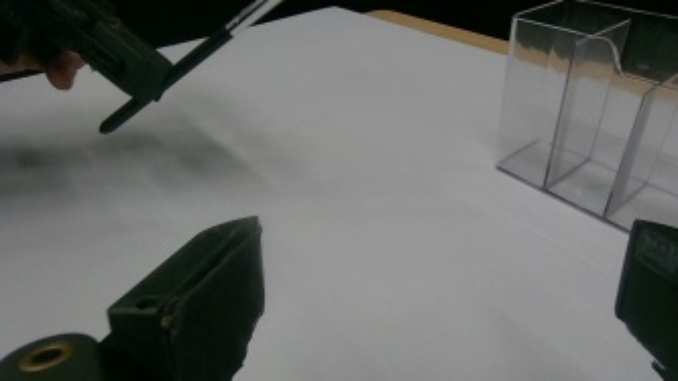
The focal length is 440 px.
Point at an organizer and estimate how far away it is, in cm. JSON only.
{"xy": [640, 88], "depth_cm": 21.5}
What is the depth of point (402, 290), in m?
0.227
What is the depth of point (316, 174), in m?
0.314
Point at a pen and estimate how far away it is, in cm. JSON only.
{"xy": [194, 62], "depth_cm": 24.3}
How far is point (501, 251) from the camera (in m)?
0.248
